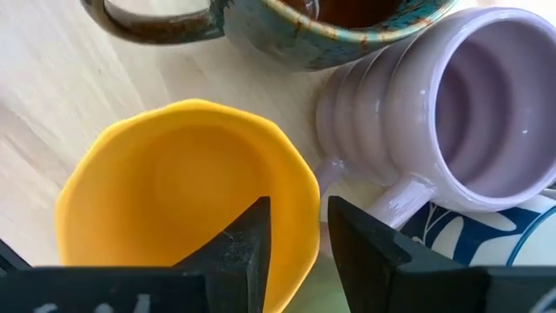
Question: How much up or down, in tool terms, separates the jaws' aim from the ribbed purple mug at (x=470, y=103)? Tell me briefly.
Answer: Move 0.030 m up.

Question: For alignment with the ribbed purple mug at (x=470, y=103), would you move the gripper left or right? Tell me briefly.
Answer: Right for the ribbed purple mug at (x=470, y=103).

Question: How far should I advance the hand so its fingertips are level with the ribbed purple mug at (x=470, y=103)? Tell me briefly.
Answer: It's 0.059 m.

